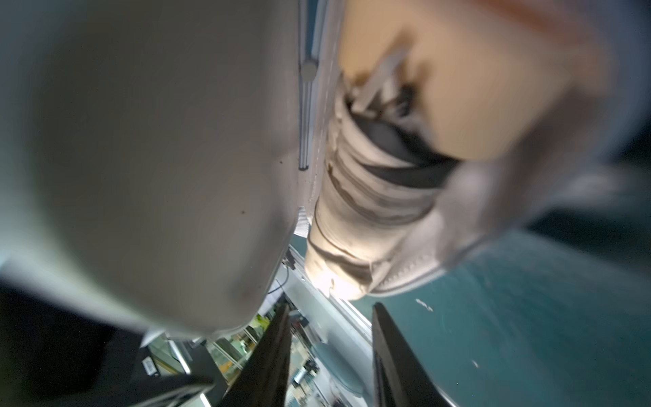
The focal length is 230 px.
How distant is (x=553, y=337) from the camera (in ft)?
0.307

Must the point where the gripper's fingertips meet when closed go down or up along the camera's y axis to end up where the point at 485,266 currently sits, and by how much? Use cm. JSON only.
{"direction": "up", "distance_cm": 2.2}

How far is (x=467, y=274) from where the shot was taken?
0.365 ft

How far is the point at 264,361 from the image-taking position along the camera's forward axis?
0.233ft

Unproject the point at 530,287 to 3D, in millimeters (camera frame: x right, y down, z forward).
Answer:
(82, 33, 90)

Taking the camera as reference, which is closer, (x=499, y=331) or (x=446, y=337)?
(x=499, y=331)

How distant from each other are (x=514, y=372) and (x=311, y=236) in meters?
0.129

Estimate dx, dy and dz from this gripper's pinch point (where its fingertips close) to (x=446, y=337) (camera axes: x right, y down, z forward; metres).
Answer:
(0.082, 0.038, 0.059)

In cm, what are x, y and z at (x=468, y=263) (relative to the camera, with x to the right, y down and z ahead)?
(6.8, 2.9, 10.8)

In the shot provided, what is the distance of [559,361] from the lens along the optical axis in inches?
3.82

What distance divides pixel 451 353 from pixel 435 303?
46mm

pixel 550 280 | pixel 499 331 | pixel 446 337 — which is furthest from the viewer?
pixel 446 337

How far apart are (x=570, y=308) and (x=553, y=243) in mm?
28

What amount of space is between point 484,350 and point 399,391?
0.335 feet

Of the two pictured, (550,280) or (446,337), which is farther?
(446,337)

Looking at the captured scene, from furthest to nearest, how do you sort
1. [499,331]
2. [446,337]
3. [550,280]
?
[446,337] → [499,331] → [550,280]

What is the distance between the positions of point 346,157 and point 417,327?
0.541 feet

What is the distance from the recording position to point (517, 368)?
0.119 metres

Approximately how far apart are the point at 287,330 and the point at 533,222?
3.88 inches

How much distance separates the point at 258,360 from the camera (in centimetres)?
7.2

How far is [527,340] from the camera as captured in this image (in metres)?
0.104

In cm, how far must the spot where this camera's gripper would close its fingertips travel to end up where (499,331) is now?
9.0

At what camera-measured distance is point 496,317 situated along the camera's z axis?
0.112 meters

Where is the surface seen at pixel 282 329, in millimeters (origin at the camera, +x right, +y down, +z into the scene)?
(-16, 47, 88)

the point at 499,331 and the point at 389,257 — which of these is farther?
the point at 499,331

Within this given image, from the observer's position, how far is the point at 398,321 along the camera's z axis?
196 mm
